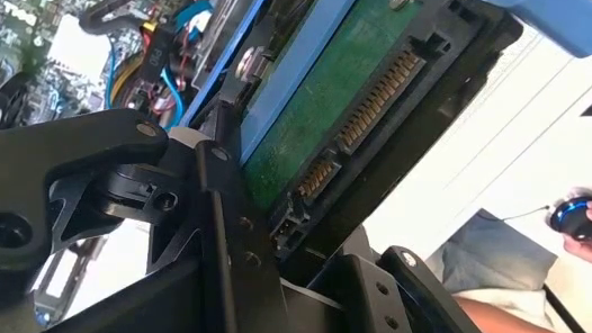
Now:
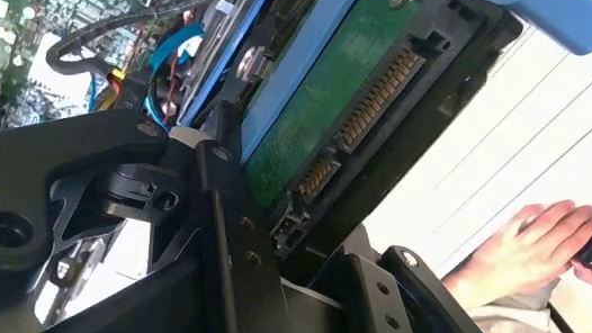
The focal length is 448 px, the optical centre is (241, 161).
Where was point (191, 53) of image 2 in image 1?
[201, 28]
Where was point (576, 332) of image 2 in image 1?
[573, 314]
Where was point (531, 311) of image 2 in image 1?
[526, 291]
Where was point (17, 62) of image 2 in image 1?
[37, 42]
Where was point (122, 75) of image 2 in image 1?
[151, 27]
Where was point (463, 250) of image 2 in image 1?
[457, 221]
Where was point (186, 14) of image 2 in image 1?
out of view
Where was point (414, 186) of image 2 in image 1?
hidden
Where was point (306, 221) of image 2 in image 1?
moved
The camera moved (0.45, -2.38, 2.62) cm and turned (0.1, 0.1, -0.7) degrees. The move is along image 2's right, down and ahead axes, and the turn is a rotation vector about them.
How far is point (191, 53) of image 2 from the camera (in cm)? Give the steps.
In image 1: (201, 28)
Lens distortion: small
Corrected for the turn = (201, 28) rotated by (-0.1, -0.1, 0.7) degrees = (202, 28)
Shift in y = 28 - 53 = -25 px
Pixels from centre = 28 - 161 = -133 px
Depth = (focal length * move down - pixels from centre * move ahead) / shift = (448 * (-2.38) - (-133) * 2.62) / (-25) = (-1066.24 - (-348.46)) / (-25) = -717.78 / (-25) = 28.7 cm
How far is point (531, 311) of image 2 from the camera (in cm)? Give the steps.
In image 1: (526, 291)
Lens distortion: small
Corrected for the turn = (526, 291) rotated by (-0.1, -0.1, 0.7) degrees = (523, 295)
Shift in y = 295 - 311 = -16 px
Pixels from centre = 295 - 161 = 134 px
Depth = (focal length * move down - pixels from centre * move ahead) / shift = (448 * (-2.38) - 134 * 2.62) / (-16) = (-1066.24 - 351.08) / (-16) = -1417.32 / (-16) = 88.6 cm
